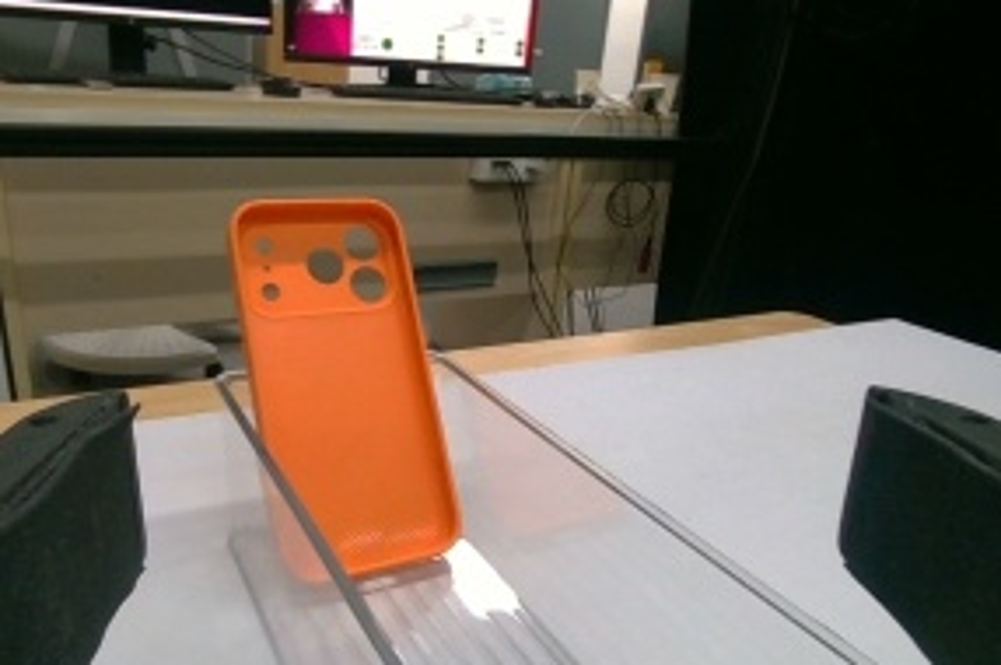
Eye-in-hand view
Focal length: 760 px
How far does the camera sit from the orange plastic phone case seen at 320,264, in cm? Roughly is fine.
About 32 cm
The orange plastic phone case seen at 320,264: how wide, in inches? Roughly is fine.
About 3 in
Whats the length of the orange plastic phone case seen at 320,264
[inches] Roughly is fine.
About 6 in
